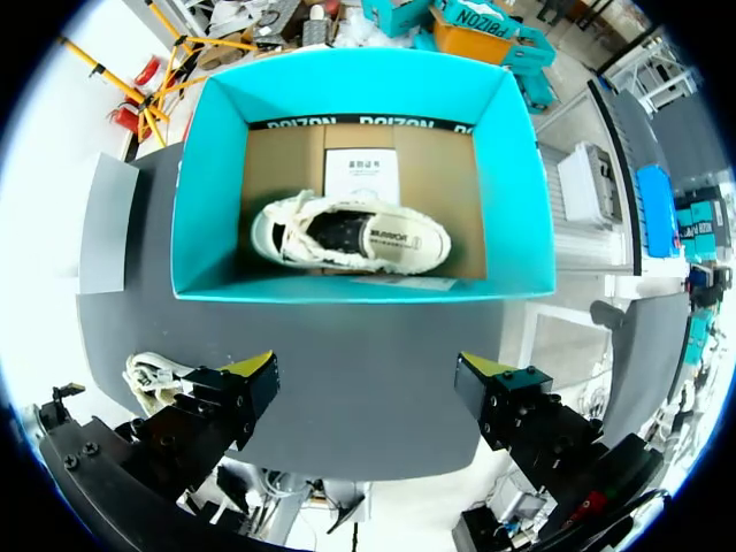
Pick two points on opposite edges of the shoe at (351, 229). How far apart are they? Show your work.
Real size: about 8.3 cm
Endpoints: (349, 269), (353, 197)
Size in pixels = sqrt((353 - 349)^2 + (269 - 197)^2) = 72 px
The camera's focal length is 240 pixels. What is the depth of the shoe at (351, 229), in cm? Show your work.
Depth = focal length * real size / size in pixels = 240 * 8.3 / 72 = 27.7 cm
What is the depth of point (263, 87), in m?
0.239
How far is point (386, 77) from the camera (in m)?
0.240
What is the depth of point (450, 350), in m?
0.353
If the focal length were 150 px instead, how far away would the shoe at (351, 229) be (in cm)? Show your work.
Depth = focal length * real size / size in pixels = 150 * 8.3 / 72 = 17.3 cm
